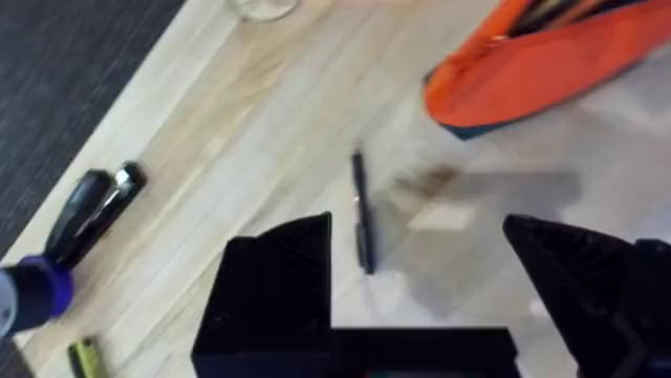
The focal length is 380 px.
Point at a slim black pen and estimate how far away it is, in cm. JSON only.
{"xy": [362, 211], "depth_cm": 40.5}
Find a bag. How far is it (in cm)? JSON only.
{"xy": [545, 63], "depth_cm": 29.2}
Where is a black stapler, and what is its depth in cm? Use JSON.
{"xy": [95, 211], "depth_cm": 49.9}
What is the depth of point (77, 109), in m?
1.83
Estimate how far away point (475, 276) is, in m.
0.37
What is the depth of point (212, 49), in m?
0.49
